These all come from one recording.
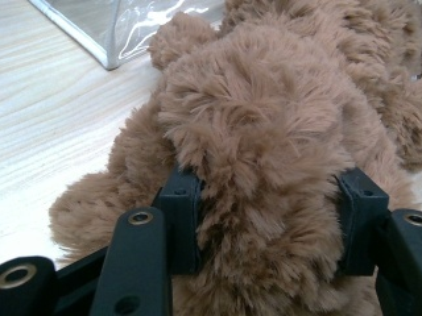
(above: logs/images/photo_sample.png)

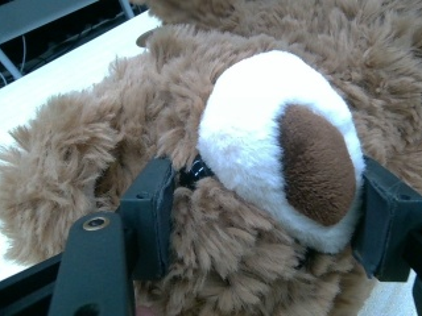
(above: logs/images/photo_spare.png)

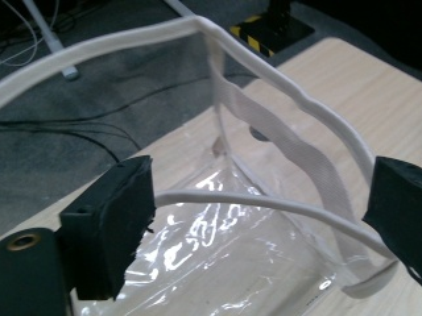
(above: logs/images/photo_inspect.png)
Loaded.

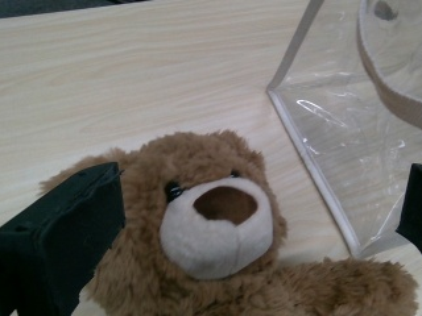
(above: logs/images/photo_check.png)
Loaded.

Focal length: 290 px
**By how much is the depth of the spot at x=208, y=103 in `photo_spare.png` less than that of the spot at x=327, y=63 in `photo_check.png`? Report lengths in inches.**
10.5 inches

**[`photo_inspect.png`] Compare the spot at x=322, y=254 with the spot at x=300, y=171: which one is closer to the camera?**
the spot at x=322, y=254

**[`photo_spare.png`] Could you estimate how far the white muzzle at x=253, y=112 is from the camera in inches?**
3.2 inches

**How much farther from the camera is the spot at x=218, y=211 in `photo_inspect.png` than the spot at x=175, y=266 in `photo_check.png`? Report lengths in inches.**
8.4 inches

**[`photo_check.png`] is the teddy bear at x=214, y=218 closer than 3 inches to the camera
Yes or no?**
no

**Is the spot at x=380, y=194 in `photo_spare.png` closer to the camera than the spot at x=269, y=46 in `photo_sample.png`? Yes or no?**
yes

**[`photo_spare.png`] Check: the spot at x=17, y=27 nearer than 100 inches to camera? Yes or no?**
yes

